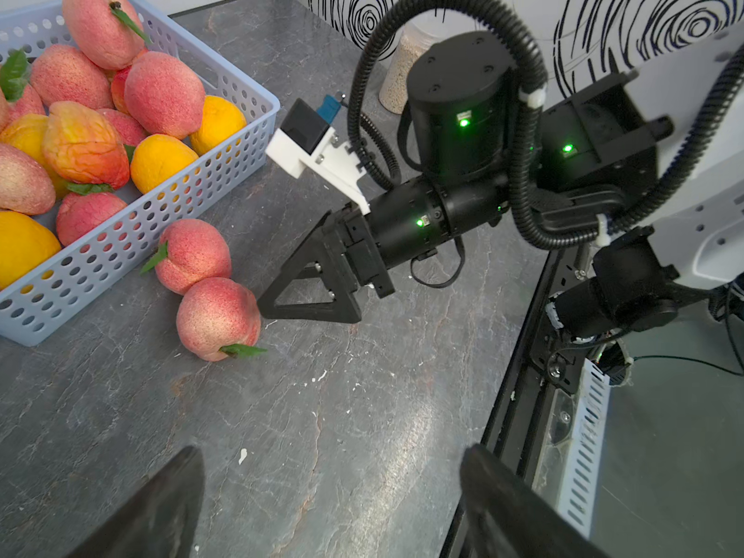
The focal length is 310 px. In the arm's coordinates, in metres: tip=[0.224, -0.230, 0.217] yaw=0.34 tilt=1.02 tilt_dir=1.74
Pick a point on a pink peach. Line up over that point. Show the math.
Pink peach: at (66, 78)
Spot straight below the gripper: (266, 469)
Gap right in the picture ≈ -0.244 m
Gap up in the picture ≈ 0.331 m
Picture right, in the arm's axes = (cos(yaw), sin(yaw)) = (cos(0.34), sin(0.34)) = (0.943, 0.333)
Picture up, in the arm's axes = (-sin(yaw), cos(yaw)) = (-0.333, 0.943)
Move = gap right × picture right + gap up × picture up = -0.244 × (0.943, 0.333) + 0.331 × (-0.333, 0.943) = (-0.340, 0.231) m
New position = tip + move = (0.224, -0.230) + (-0.340, 0.231) = (-0.116, 0.001) m
Length of the move = √((-0.340)² + 0.231²) = 0.411 m
Already lined up (within 0.02 m)? 0.411 ≥ 0.02, so no
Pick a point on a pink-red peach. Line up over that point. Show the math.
Pink-red peach: at (218, 316)
Spot straight below the gripper: (266, 469)
Gap right in the picture ≈ -0.054 m
Gap up in the picture ≈ 0.099 m
Picture right, in the arm's axes = (cos(yaw), sin(yaw)) = (cos(0.34), sin(0.34)) = (0.943, 0.333)
Picture up, in the arm's axes = (-sin(yaw), cos(yaw)) = (-0.333, 0.943)
Move = gap right × picture right + gap up × picture up = -0.054 × (0.943, 0.333) + 0.099 × (-0.333, 0.943) = (-0.084, 0.075) m
New position = tip + move = (0.224, -0.230) + (-0.084, 0.075) = (0.140, -0.155) m
Length of the move = √((-0.084)² + 0.075²) = 0.113 m
Already lined up (within 0.02 m)? 0.113 ≥ 0.02, so no
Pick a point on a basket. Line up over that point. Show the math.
Basket: at (25, 312)
Spot straight below the gripper: (266, 469)
Gap right in the picture ≈ -0.192 m
Gap up in the picture ≈ 0.096 m
Picture right, in the arm's axes = (cos(yaw), sin(yaw)) = (cos(0.34), sin(0.34)) = (0.943, 0.333)
Picture up, in the arm's axes = (-sin(yaw), cos(yaw)) = (-0.333, 0.943)
Move = gap right × picture right + gap up × picture up = -0.192 × (0.943, 0.333) + 0.096 × (-0.333, 0.943) = (-0.213, 0.027) m
New position = tip + move = (0.224, -0.230) + (-0.213, 0.027) = (0.011, -0.203) m
Length of the move = √((-0.213)² + 0.027²) = 0.215 m
Already lined up (within 0.02 m)? 0.215 ≥ 0.02, so no
